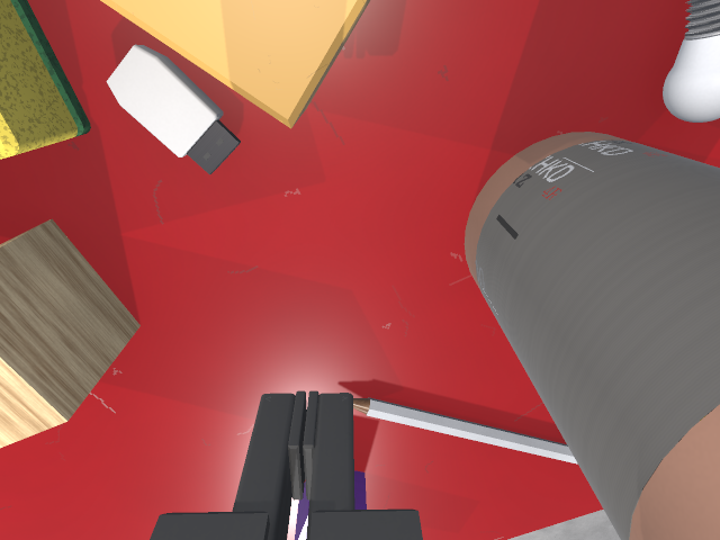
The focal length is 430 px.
the surface at (361, 221) / the surface at (132, 102) distance = 0.076 m.
the pencil near (462, 429) depth value = 0.183 m.
depth at the plug near (172, 107) = 0.120 m.
range to the surface at (132, 102) = 0.119 m.
the bulb near (696, 66) compared to the surface at (664, 126), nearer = The bulb near (696, 66).
depth at the surface at (557, 179) = 0.110 m.
